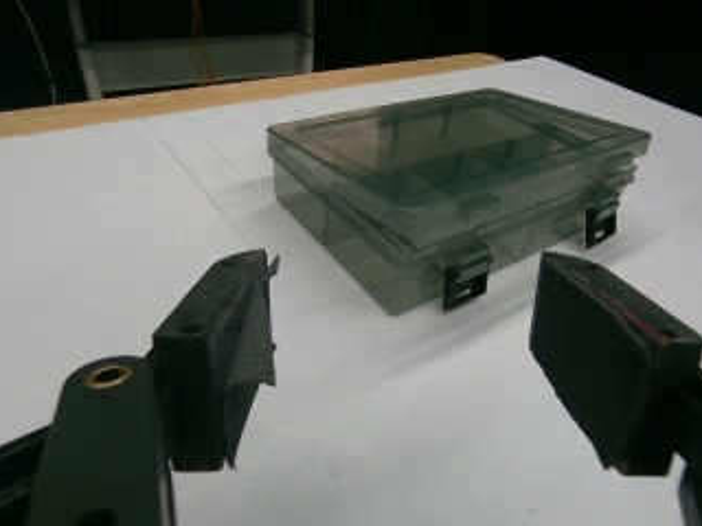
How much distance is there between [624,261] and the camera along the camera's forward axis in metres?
0.290

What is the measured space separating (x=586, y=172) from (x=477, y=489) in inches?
7.20

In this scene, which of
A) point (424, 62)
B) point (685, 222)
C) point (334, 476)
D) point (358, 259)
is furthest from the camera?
point (424, 62)

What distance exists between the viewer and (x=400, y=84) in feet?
1.661

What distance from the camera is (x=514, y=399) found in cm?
20.2

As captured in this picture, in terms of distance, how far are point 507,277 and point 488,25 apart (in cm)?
119.8

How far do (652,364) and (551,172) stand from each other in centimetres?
19.7

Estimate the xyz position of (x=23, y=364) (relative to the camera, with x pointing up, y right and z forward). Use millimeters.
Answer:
(-42, -134, 194)

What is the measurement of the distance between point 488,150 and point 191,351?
0.903ft

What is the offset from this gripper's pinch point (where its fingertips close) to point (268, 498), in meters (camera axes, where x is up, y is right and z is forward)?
(-0.072, -0.039, 0.048)

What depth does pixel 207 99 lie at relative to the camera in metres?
0.471

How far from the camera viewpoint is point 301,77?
0.542m

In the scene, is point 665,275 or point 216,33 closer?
point 665,275

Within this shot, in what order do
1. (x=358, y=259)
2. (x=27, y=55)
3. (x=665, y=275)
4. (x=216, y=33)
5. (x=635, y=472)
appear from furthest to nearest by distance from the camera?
(x=216, y=33)
(x=27, y=55)
(x=665, y=275)
(x=358, y=259)
(x=635, y=472)

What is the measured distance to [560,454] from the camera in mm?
183

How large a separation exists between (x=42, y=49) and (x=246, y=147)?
1.469 metres

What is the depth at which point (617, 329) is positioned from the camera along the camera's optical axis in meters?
0.073

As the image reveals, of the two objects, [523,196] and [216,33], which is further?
[216,33]

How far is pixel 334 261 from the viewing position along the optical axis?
0.867 feet

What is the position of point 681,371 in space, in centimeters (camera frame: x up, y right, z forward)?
(-1.6, 4.7, 6.7)

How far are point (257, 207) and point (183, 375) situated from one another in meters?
0.238

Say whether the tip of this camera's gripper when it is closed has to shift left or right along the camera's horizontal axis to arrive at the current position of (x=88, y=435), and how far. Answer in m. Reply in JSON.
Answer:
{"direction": "left", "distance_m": 0.042}

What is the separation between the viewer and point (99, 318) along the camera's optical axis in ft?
0.710

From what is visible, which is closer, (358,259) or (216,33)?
(358,259)

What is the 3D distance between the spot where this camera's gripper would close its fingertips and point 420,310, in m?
0.131

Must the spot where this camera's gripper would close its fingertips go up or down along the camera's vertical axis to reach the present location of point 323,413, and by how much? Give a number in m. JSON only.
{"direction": "down", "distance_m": 0.052}

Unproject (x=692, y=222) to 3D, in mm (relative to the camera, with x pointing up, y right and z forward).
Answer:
(29, 244, 335)
